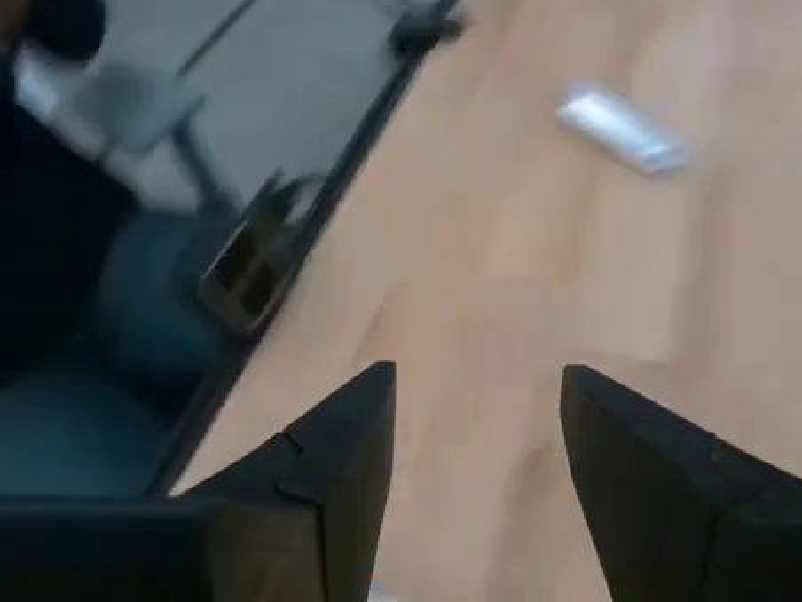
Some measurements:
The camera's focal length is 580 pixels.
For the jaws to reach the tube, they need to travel 90 mm right, 24 mm up and 222 mm forward.
